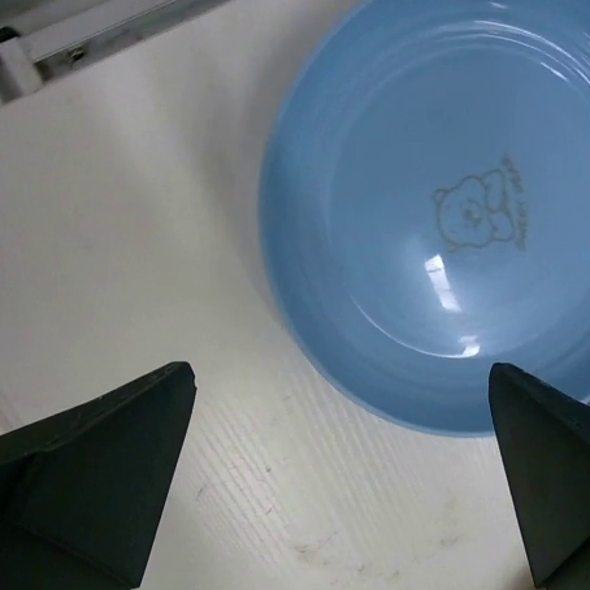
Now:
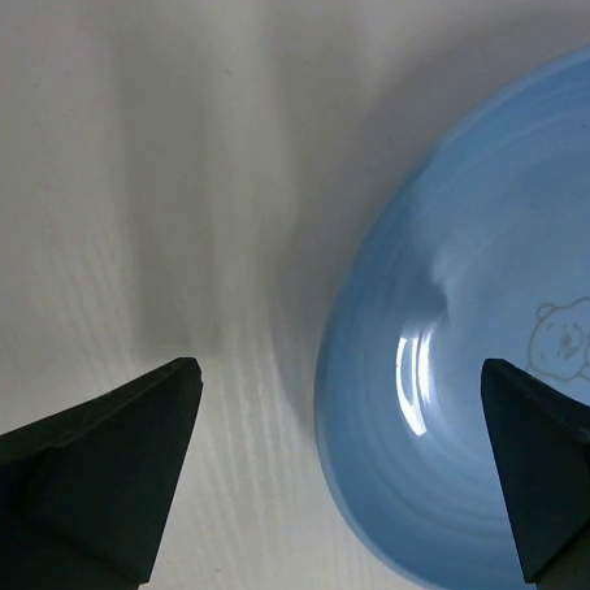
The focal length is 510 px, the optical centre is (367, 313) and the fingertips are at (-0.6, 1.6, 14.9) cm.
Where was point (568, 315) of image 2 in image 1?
[460, 193]
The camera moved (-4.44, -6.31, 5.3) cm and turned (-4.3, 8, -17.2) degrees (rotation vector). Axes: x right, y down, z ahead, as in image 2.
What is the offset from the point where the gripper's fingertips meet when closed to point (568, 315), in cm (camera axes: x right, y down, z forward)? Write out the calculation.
Same point in image 1: (460, 193)
Lens distortion: small
With the camera's turn undone = (460, 193) rotated by (4.3, -8, 17.2) degrees = (427, 178)
Shift in x = 427 - 568 = -141 px
Pixels from centre = 427 - 367 = 60 px
Depth = (focal length × move right - pixels from centre × move ahead) / shift = (510 × (-4.44) - 60 × 5.3) / (-141) = (-2264.4 - 318) / (-141) = -2582.4 / (-141) = 18.3 cm
Right of the camera = (x - centre x) × depth / focal length = (568 - 367) × 18.3 / 510 = 7.2 cm
Down from the camera = (y - centre y) × depth / focal length = (315 - 313) × 18.3 / 510 = 0.1 cm
Offset = (right, down, depth) - fingertips = (7.2, 0.1, 18.3) - (-0.6, 1.6, 14.9) = (7.8, -1.5, 3.4) cm
If I closed now, would that point be between the fingertips? no
